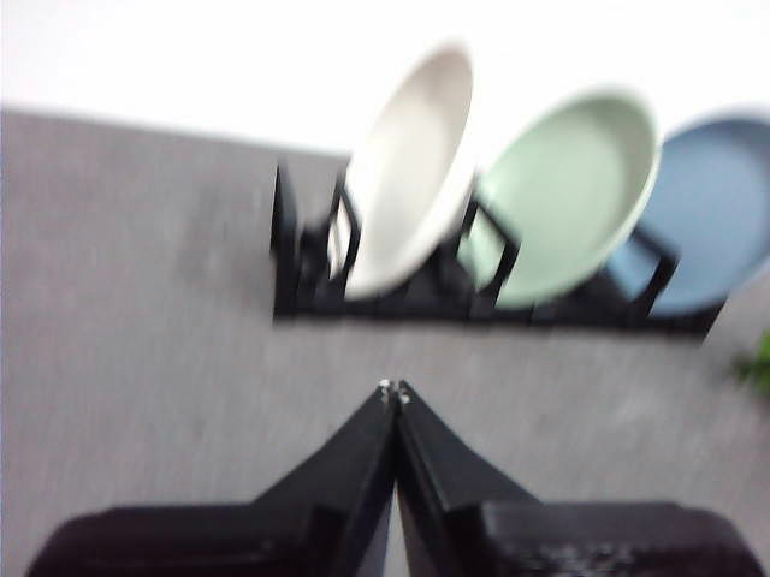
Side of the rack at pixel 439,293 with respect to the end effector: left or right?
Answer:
Right.
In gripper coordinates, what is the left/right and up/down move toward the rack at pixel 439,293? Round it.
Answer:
2 inches to the right, then 4 inches down.
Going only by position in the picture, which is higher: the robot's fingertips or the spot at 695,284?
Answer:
The spot at 695,284.
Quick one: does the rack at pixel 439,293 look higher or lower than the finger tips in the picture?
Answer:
Higher.
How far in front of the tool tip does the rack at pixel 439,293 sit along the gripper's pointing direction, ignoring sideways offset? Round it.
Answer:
13 inches.
